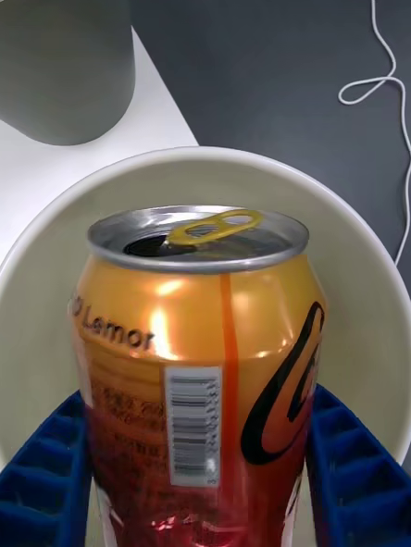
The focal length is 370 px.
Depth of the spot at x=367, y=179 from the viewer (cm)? 44.3 cm.
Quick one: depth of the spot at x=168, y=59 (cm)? 42.3 cm.
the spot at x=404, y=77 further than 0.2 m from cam Yes.
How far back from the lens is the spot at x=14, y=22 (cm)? 19.6 cm.
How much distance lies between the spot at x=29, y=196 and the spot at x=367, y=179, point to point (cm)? 39.9 cm.
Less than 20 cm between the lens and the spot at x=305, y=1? No.
